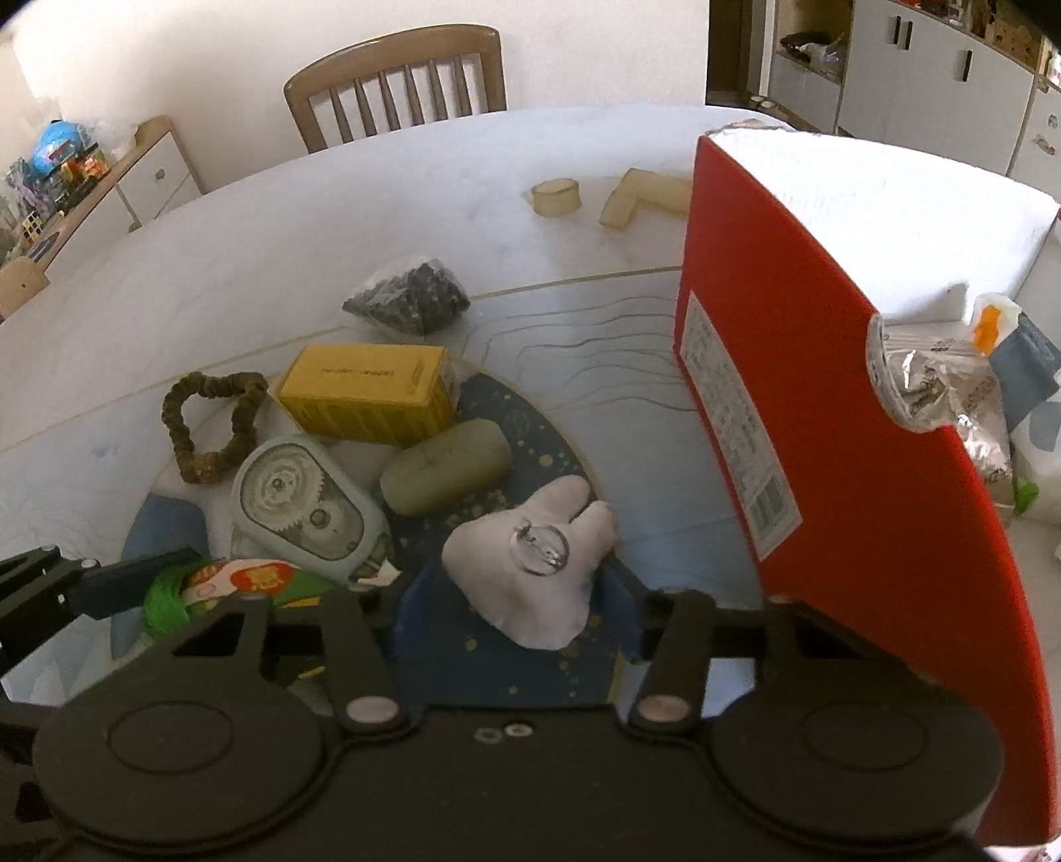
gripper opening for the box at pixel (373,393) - 4.1 cm
